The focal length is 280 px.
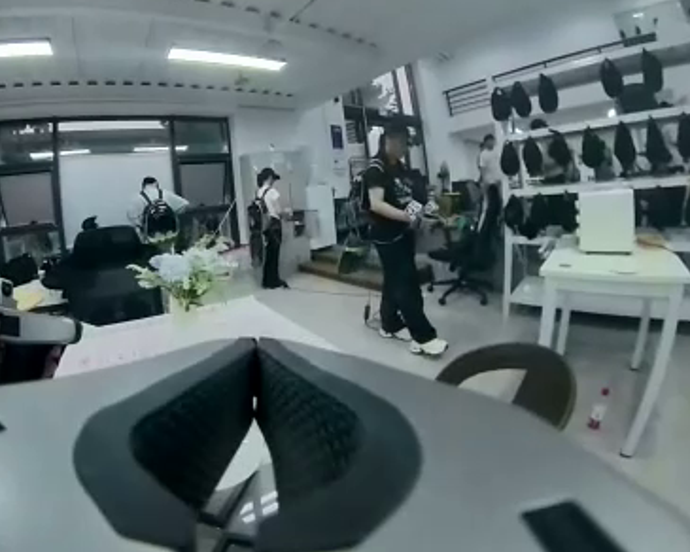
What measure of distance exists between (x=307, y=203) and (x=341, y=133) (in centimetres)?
197.7

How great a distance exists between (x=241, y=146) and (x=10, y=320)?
4415mm

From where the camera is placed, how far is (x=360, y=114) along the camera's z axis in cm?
547.2

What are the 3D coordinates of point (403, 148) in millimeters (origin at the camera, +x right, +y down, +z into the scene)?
(448, -868, 1930)

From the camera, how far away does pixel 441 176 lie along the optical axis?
662.5 centimetres

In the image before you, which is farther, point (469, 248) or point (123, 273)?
point (469, 248)

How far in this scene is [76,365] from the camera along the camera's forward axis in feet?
1.82

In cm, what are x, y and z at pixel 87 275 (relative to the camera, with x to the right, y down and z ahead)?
(-114.3, 6.5, 97.6)

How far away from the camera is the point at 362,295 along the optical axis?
3381 mm

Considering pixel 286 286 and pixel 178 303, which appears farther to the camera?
pixel 286 286

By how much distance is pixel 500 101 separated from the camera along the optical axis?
1.96m

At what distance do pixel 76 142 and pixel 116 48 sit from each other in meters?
1.59

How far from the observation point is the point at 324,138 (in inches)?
192.67

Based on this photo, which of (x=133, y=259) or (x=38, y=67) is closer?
(x=133, y=259)

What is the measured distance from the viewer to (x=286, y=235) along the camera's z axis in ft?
13.52

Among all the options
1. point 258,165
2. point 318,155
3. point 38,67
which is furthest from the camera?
point 318,155

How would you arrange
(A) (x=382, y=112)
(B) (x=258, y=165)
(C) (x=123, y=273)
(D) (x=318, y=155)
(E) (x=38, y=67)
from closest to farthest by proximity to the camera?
(C) (x=123, y=273), (E) (x=38, y=67), (B) (x=258, y=165), (D) (x=318, y=155), (A) (x=382, y=112)

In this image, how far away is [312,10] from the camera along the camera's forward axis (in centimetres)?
195.7

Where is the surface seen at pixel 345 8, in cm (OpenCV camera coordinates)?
(18.3, -248.0, 202.0)

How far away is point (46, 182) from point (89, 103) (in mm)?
1256

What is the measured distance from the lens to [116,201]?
2.93m

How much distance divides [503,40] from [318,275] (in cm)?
605.6

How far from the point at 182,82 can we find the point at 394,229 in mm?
3431
